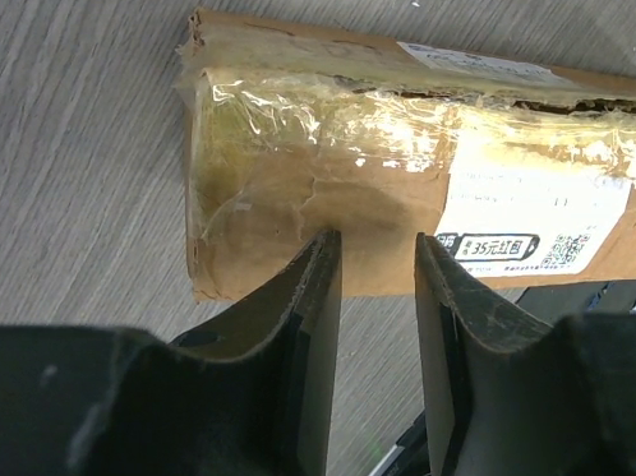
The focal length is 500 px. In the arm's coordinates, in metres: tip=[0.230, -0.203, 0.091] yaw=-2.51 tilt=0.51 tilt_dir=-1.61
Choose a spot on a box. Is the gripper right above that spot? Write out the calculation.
Box: pixel (549, 174)
Spot straight below the gripper: (372, 234)
Offset right in the image ≈ 0.062 m
Offset up in the image ≈ 0.010 m
Image right, in the arm's axes = (cos(yaw), sin(yaw)) = (cos(-2.51), sin(-2.51)) = (-0.807, -0.590)
Image up, in the arm's axes = (-sin(yaw), cos(yaw)) = (0.590, -0.807)
Move = offset right × image right + offset up × image up = 0.062 × (-0.807, -0.590) + 0.010 × (0.590, -0.807) = (-0.044, -0.045) m
Target = tip + move = (0.230, -0.203) + (-0.044, -0.045) = (0.186, -0.248) m
Length of the move = √((-0.044)² + (-0.045)²) = 0.063 m
Lined up (within 0.02 m)? 0.063 ≥ 0.02, so no
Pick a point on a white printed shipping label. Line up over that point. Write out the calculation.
White printed shipping label: pixel (510, 221)
Spot straight below the gripper: (372, 234)
Offset right in the image ≈ 0.050 m
Offset up in the image ≈ -0.007 m (as if seen from straight overhead; perspective puts the point's pixel above the landing spot)
Image right, in the arm's axes = (cos(yaw), sin(yaw)) = (cos(-2.51), sin(-2.51)) = (-0.807, -0.590)
Image up, in the arm's axes = (-sin(yaw), cos(yaw)) = (0.590, -0.807)
Move = offset right × image right + offset up × image up = 0.050 × (-0.807, -0.590) + (-0.007) × (0.590, -0.807) = (-0.044, -0.024) m
Target = tip + move = (0.230, -0.203) + (-0.044, -0.024) = (0.186, -0.227) m
Length of the move = √((-0.044)² + (-0.024)²) = 0.050 m
Lined up before moving (within 0.02 m)? 0.050 ≥ 0.02, so no
